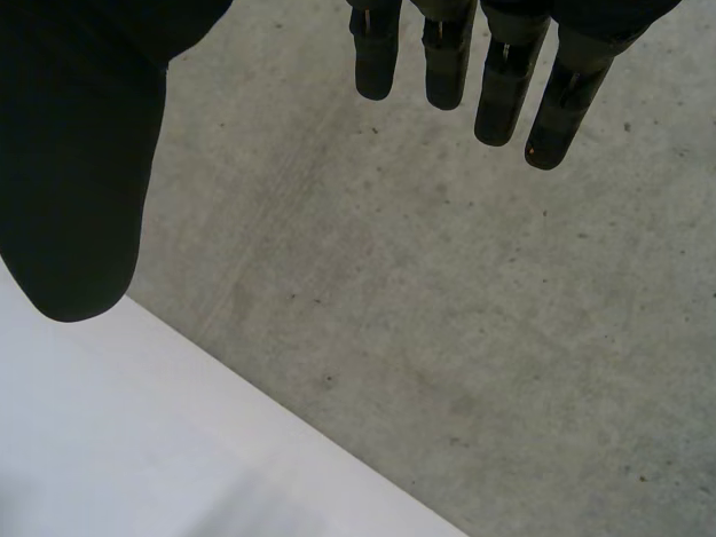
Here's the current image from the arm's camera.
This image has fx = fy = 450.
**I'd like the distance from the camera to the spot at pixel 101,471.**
Approximately 39.6 cm.

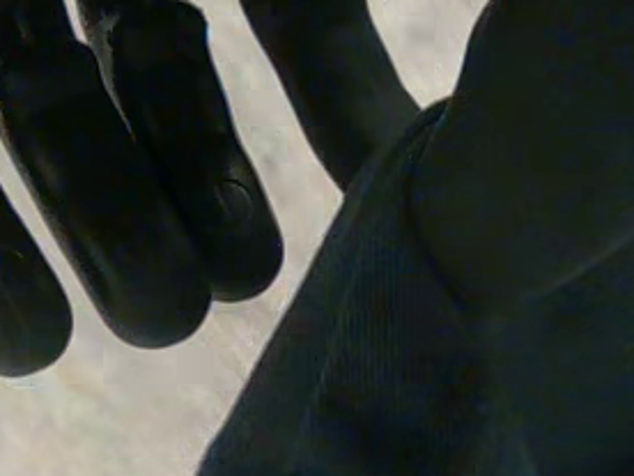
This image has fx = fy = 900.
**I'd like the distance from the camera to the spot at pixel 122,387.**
Approximately 72.2 cm.

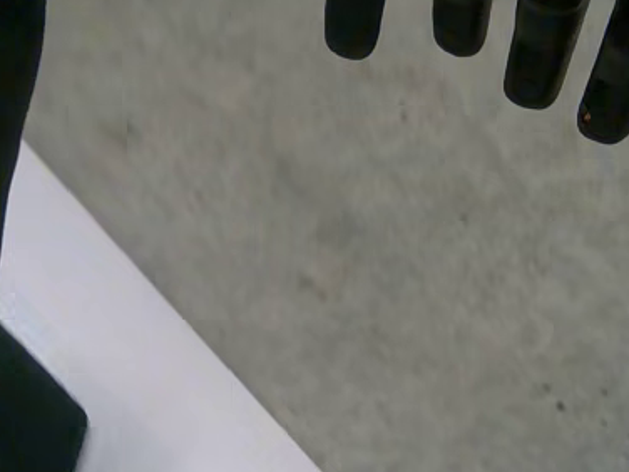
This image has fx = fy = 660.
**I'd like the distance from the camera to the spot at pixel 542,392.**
Approximately 57.1 cm.

